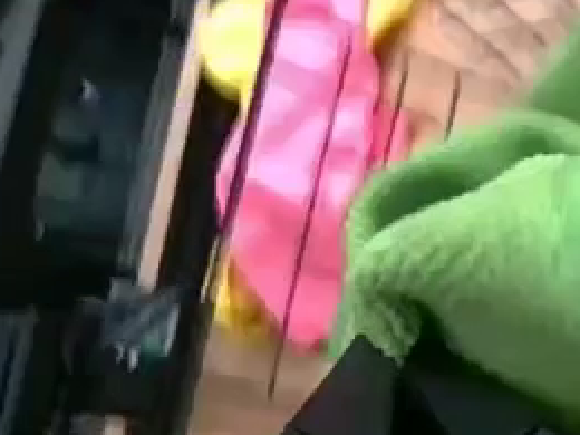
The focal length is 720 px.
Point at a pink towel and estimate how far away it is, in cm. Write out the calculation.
Position in the image: (322, 103)
Endpoints: (274, 315), (367, 3)
Apparent size = √((367 − 274)² + (315 − 3)²) = 326 px
True size ≈ 20.2 cm
Depth = focal length × true size ÷ apparent size = 720 × 20.2 ÷ 326 = 44.6 cm
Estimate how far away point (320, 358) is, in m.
0.44
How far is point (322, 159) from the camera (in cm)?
42.8
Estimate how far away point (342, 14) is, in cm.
45.6
